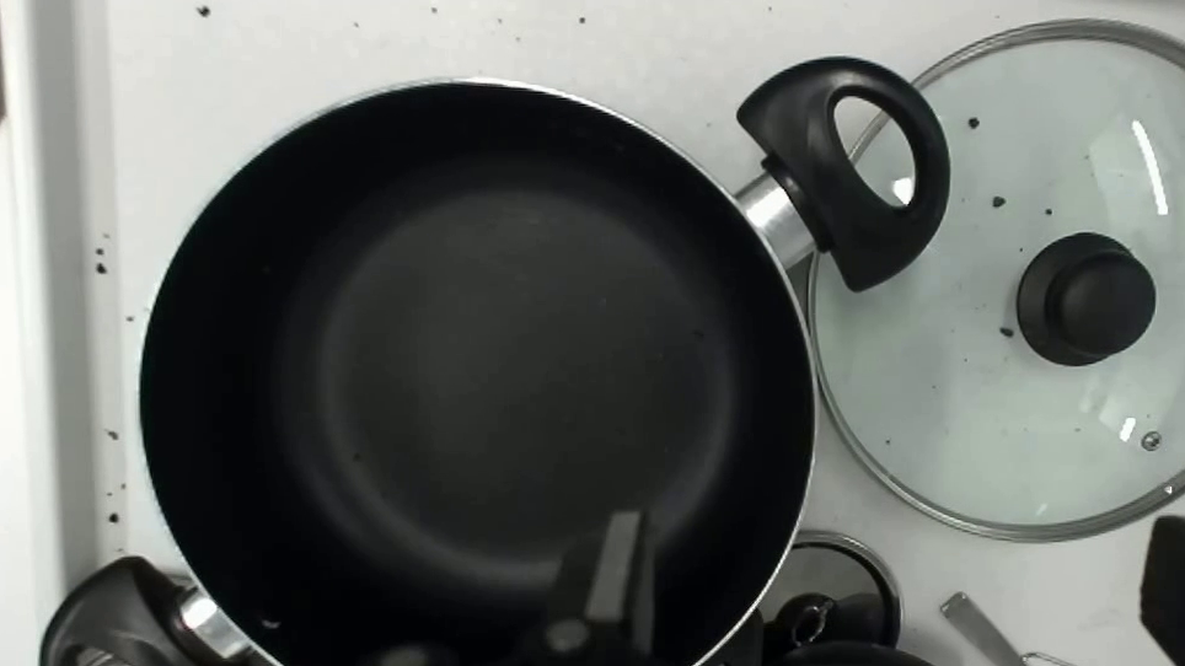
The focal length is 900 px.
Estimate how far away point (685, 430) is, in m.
0.45
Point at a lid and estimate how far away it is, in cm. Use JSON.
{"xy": [1027, 395], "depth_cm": 46.4}
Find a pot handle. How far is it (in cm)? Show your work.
Pixel: (874, 235)
Endpoints: (748, 98), (938, 224)
Size in pixels = √((938 − 748)² + (224 − 98)²) = 228 px
Physical size ≈ 8.3 cm
Distance from the camera = focal length × physical size ÷ size in pixels = 900 × 8.3 ÷ 228 = 32.8 cm
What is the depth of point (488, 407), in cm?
44.2
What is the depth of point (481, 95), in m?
0.33
